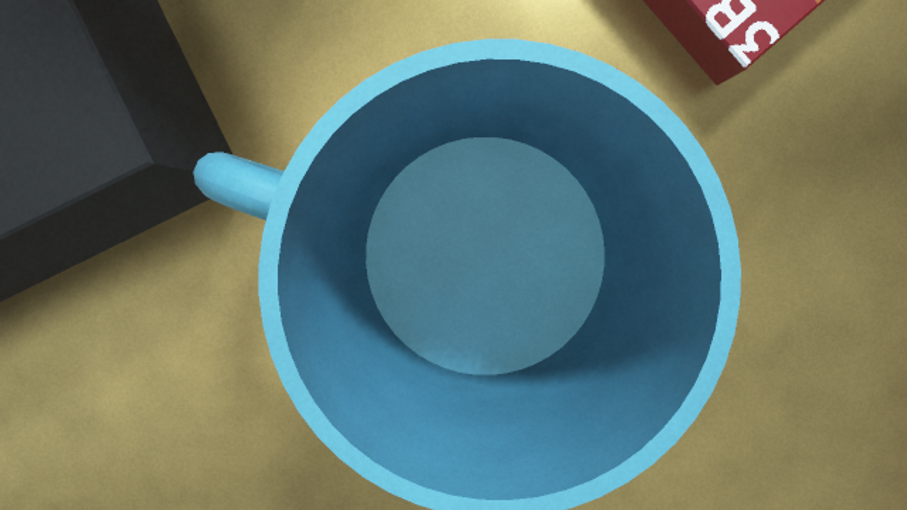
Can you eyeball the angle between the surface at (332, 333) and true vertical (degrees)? 1
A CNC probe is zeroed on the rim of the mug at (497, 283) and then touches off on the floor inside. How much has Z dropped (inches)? 3.5
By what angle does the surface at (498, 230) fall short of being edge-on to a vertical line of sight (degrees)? 90
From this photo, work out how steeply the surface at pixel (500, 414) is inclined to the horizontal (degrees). 89
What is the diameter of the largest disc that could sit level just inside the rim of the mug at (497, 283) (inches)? 3.1
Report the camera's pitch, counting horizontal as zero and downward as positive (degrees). 87
